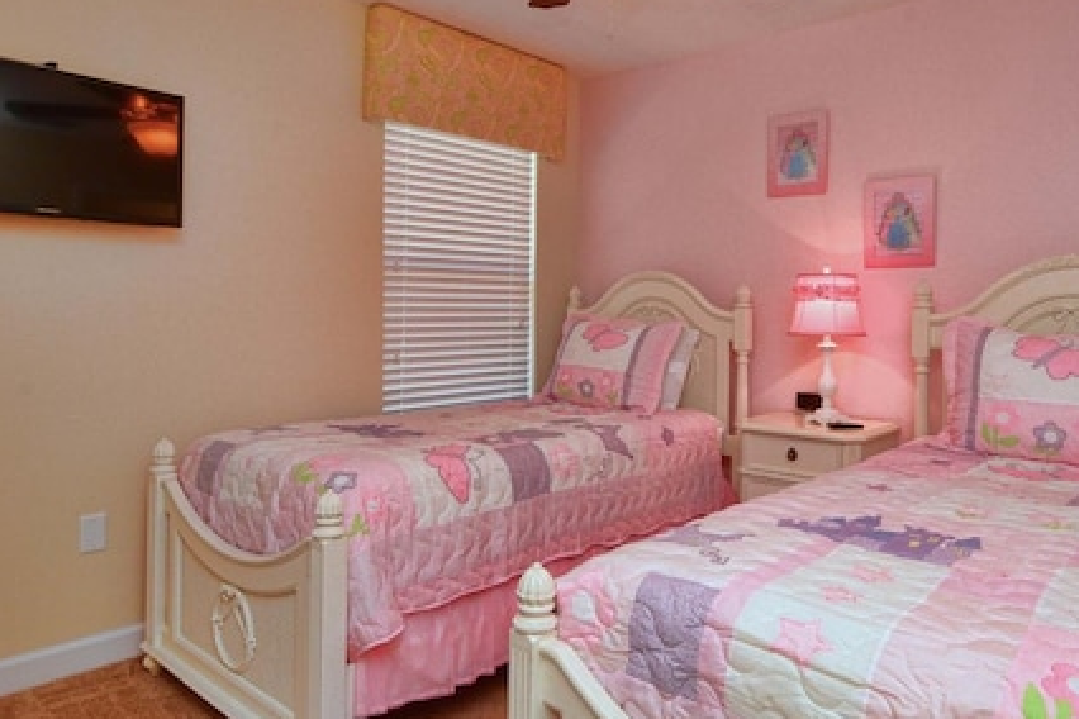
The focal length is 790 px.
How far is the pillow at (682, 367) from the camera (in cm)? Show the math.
Opposite edges: (690, 327), (665, 411)
True size ≈ 36.8 cm
Size in pixels = sqrt((690 - 665)^2 + (411 - 327)^2) = 88 px
Distance = focal length * true size / size in pixels = 790 * 36.8 / 88 = 330.4 cm
